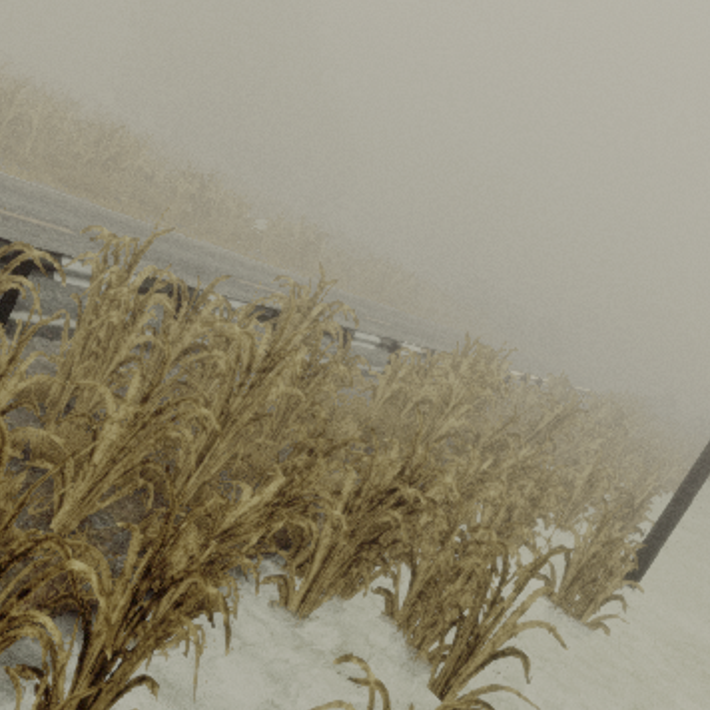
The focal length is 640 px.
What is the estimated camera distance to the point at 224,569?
416 cm

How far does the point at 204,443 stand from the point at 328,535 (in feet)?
4.17

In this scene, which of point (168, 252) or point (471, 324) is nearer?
point (168, 252)

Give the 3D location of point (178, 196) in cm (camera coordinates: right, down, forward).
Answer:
(-540, -504, 2071)

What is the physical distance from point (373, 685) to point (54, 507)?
2.55 meters

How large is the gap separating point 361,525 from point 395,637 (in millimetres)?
1413

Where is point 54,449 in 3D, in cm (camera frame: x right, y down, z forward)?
(-219, 69, 508)

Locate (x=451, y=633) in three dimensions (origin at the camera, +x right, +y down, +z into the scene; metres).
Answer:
(1.07, 2.95, 6.82)

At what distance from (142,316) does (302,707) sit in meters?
3.41

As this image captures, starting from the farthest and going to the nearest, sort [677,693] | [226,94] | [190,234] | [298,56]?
[298,56], [226,94], [190,234], [677,693]

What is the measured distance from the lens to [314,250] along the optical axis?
90.4 ft

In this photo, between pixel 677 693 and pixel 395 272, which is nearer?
pixel 677 693

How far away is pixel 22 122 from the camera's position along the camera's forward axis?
1634cm

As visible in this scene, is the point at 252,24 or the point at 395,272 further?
the point at 252,24

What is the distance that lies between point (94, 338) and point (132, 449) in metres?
1.84

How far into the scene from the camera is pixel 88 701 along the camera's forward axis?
3379mm

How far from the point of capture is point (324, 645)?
222 inches

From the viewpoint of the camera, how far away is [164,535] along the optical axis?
3221mm

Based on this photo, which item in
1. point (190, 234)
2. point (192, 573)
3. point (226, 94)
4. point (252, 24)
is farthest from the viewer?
point (226, 94)
